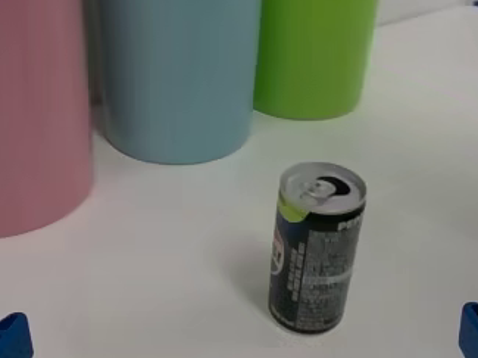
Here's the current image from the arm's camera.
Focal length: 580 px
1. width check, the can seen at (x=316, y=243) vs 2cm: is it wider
Yes
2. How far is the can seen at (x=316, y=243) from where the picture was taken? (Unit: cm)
33.8cm from the camera.
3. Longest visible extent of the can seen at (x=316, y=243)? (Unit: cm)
About 11.1cm, I think.
